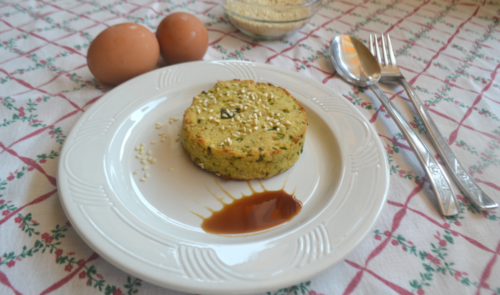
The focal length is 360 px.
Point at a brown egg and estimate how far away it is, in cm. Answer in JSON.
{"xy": [122, 53], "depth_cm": 27.5}
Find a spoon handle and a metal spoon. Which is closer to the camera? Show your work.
Spoon handle: pixel (424, 158), depth ≈ 24.1 cm
Metal spoon: pixel (369, 77), depth ≈ 31.6 cm
Compare the depths: 24.1 < 31.6
Closer to the camera: spoon handle
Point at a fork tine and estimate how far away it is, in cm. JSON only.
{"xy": [384, 51], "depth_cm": 33.2}
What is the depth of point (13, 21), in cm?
36.4
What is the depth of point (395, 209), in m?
0.223
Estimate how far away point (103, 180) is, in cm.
21.2
